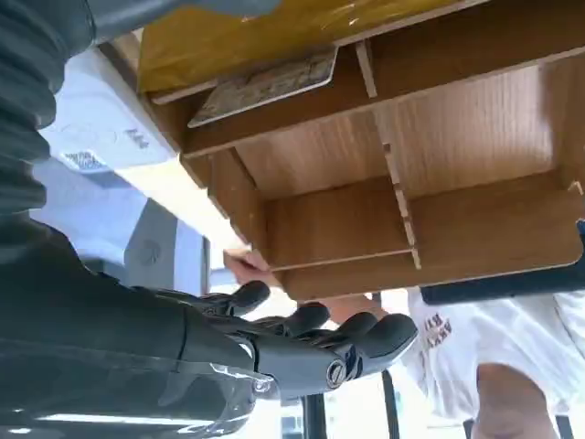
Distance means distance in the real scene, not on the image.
direct distance the spot at pixel (x=294, y=61)–the spot at pixel (x=468, y=55): 7cm
dist the spot at pixel (x=429, y=163) to the spot at pixel (x=281, y=28): 14cm
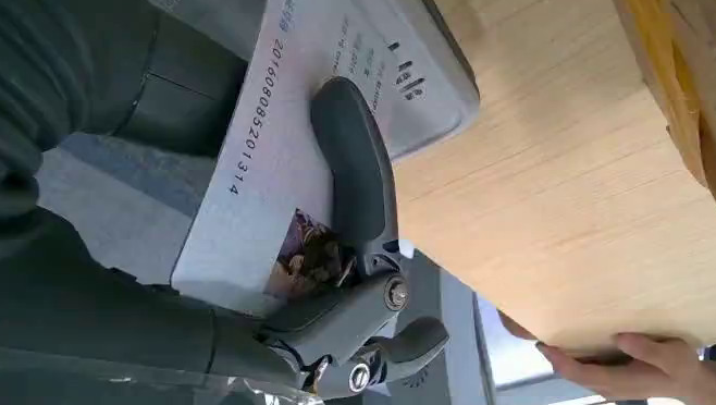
direct distance the spot at pixel (x=473, y=35)–the spot at pixel (x=372, y=54): 5cm
dist the spot at pixel (x=552, y=12) to the spot at pixel (x=188, y=8): 12cm
